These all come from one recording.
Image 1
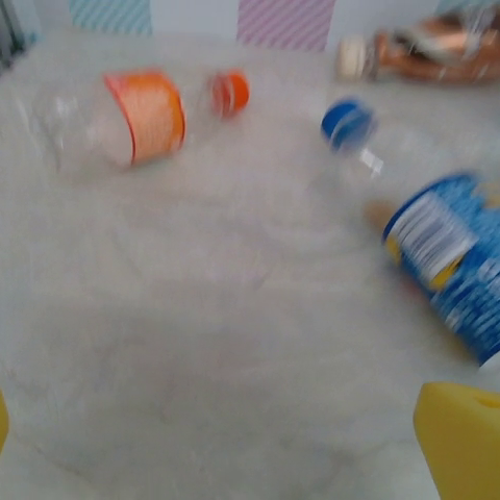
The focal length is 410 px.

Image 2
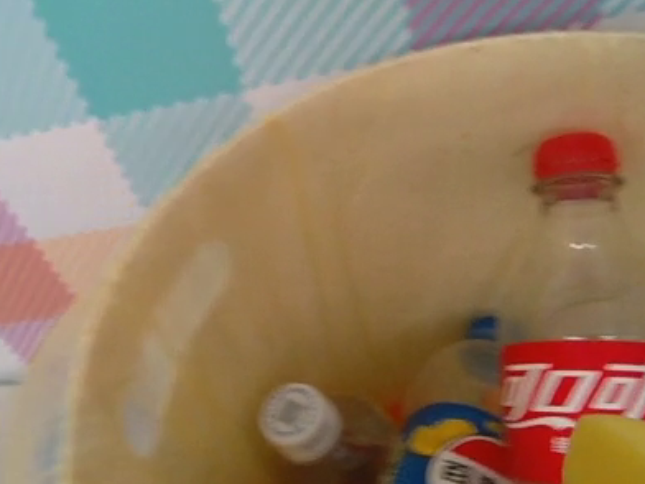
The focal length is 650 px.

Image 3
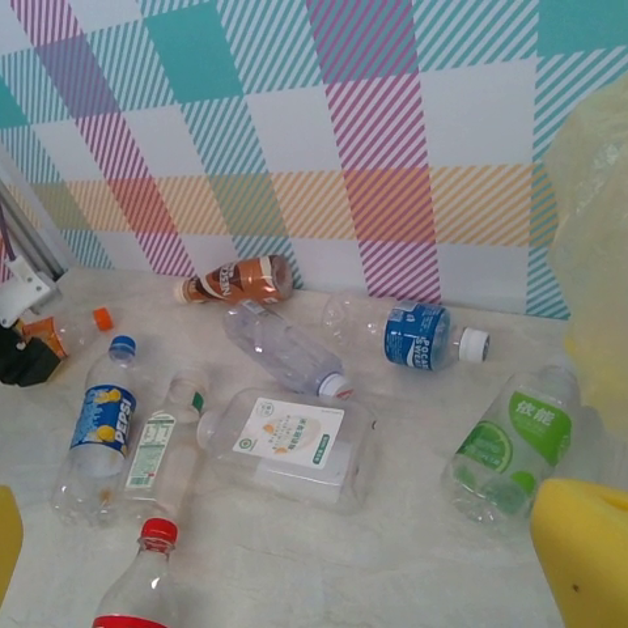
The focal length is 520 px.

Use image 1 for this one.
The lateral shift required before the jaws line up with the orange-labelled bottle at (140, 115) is 4 centimeters left.
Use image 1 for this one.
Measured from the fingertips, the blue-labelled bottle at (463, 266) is 14 centimeters away.
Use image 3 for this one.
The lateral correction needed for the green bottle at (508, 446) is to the right.
